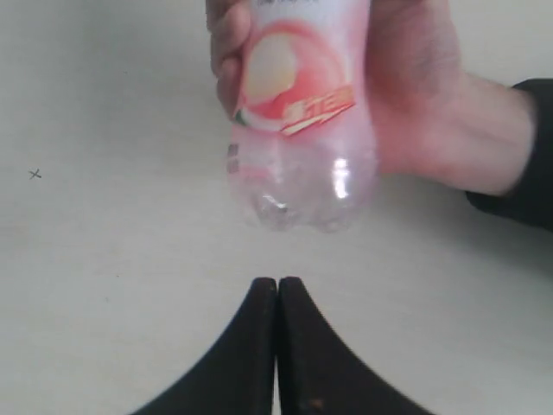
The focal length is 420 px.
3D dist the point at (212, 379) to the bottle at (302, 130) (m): 0.105
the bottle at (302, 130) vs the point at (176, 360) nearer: bottle at (302, 130)
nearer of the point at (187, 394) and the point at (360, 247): point at (187, 394)
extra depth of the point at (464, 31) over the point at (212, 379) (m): 0.269
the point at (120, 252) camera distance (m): 0.302
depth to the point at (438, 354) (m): 0.300
